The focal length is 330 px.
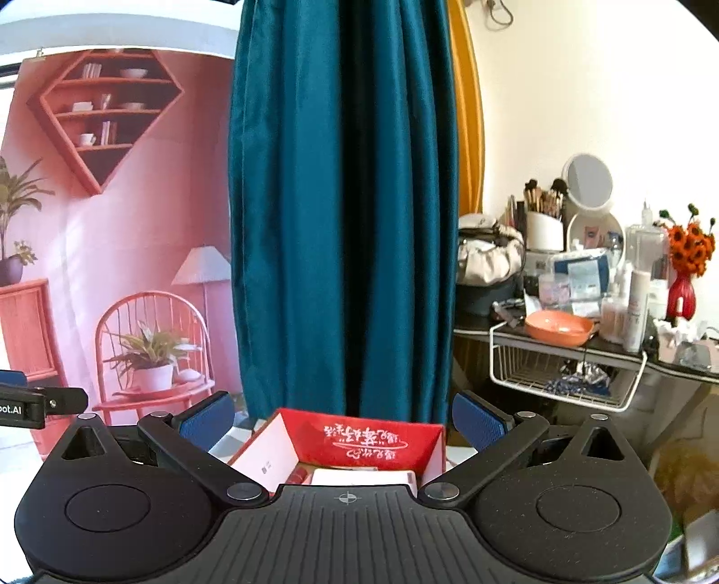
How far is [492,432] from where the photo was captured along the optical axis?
3.60 inches

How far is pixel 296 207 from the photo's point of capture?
0.585 m

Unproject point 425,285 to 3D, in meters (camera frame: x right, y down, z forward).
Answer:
(0.163, -0.057, 0.663)

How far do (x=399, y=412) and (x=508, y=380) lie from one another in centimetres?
25.1

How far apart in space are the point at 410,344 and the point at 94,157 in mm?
1065

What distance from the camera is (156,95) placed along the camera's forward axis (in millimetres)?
820

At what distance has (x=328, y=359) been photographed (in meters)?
0.694

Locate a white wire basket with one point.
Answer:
(566, 378)

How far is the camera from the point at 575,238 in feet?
2.805

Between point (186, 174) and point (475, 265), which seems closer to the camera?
point (475, 265)

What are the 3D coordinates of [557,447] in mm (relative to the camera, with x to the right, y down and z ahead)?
(56, 35, 70)

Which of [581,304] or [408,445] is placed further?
[581,304]

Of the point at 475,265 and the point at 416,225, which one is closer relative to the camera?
the point at 416,225

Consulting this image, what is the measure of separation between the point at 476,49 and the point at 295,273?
115.8cm

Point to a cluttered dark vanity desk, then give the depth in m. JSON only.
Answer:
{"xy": [584, 341], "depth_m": 0.509}

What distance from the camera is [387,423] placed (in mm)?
554

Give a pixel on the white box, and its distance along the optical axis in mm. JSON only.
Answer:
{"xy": [360, 476], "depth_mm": 537}

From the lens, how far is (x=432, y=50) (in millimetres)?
603

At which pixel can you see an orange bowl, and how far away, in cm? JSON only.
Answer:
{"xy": [557, 327], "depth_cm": 55.3}

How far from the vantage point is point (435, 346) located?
704mm

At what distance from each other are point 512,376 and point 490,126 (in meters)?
0.863
